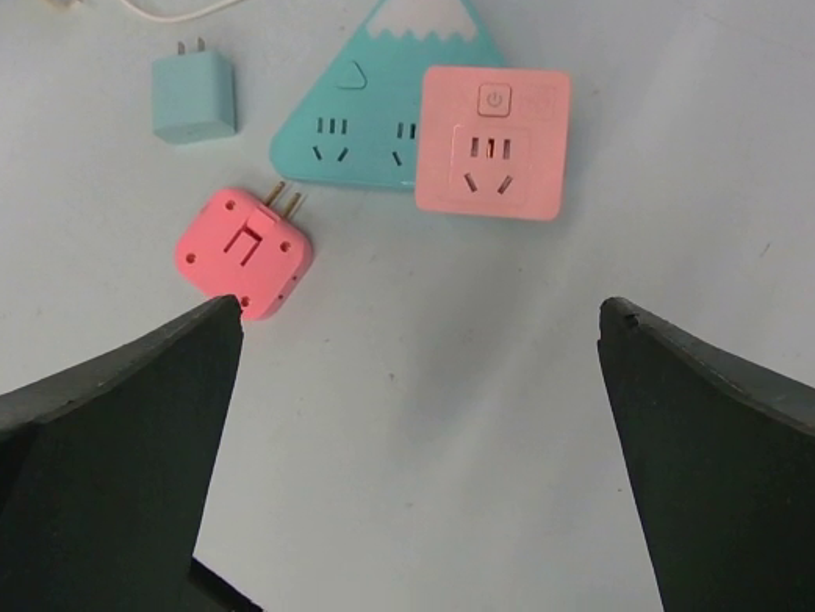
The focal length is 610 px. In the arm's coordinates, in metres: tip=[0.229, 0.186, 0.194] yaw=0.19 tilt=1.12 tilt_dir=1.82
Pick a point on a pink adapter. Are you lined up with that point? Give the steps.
Pink adapter: pixel (495, 126)
Spot straight below the gripper: (469, 347)
Error right in the image ≈ 0.019 m
Error up in the image ≈ 0.081 m
Image right, in the arm's axes = (cos(yaw), sin(yaw)) = (cos(0.19), sin(0.19)) = (0.982, 0.189)
Image up, in the arm's axes = (-sin(yaw), cos(yaw)) = (-0.189, 0.982)
Move = error right × image right + error up × image up = 0.019 × (0.982, 0.189) + 0.081 × (-0.189, 0.982) = (0.003, 0.083) m
New position = tip + move = (0.229, 0.186) + (0.003, 0.083) = (0.232, 0.269) m
Length of the move = √(0.003² + 0.083²) = 0.083 m
Lined up (within 0.02 m)? 0.083 ≥ 0.02, so no
